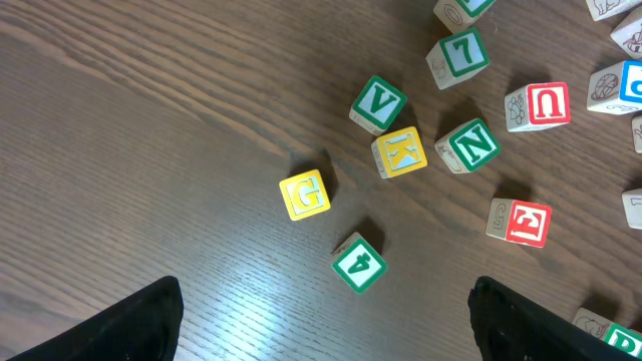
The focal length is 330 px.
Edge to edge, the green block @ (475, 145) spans 3 centimeters.
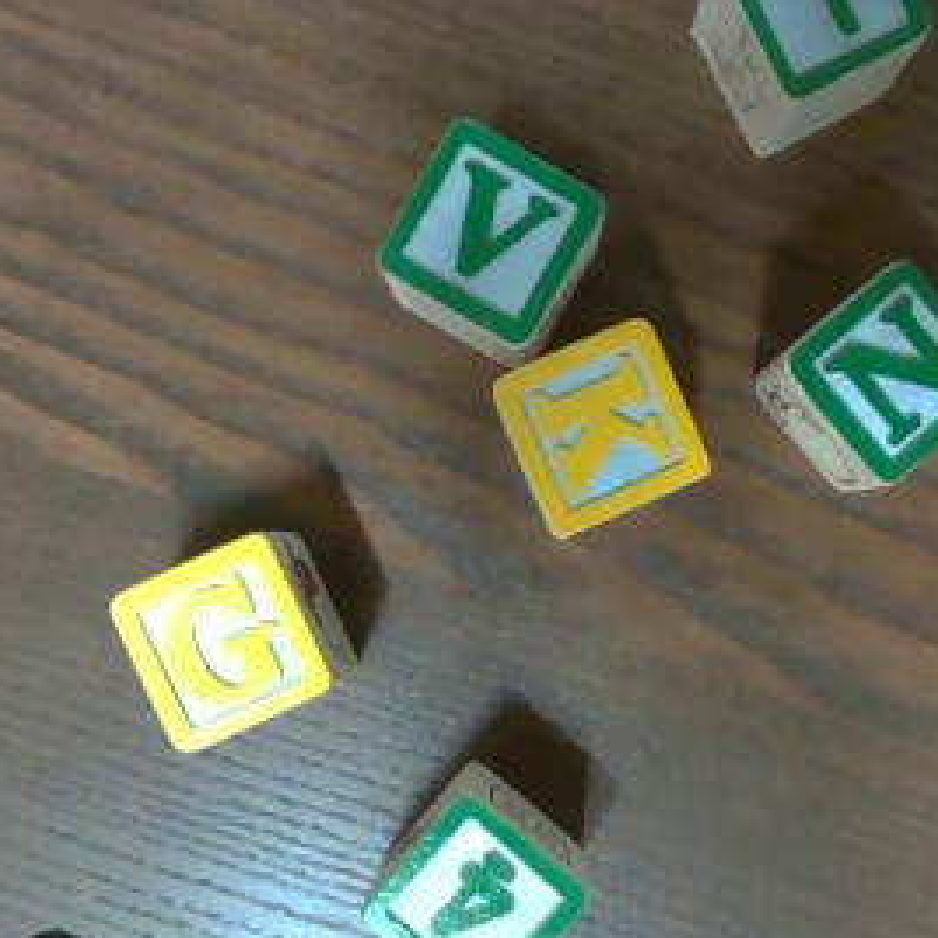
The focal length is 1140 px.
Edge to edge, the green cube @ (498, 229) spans 3 centimeters.
